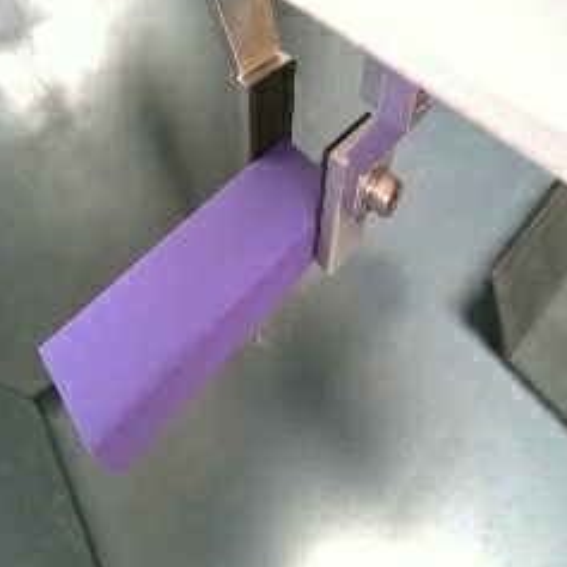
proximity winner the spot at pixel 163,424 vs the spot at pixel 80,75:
The spot at pixel 163,424.
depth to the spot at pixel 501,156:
28.5 cm.
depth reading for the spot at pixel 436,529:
17.1 cm.
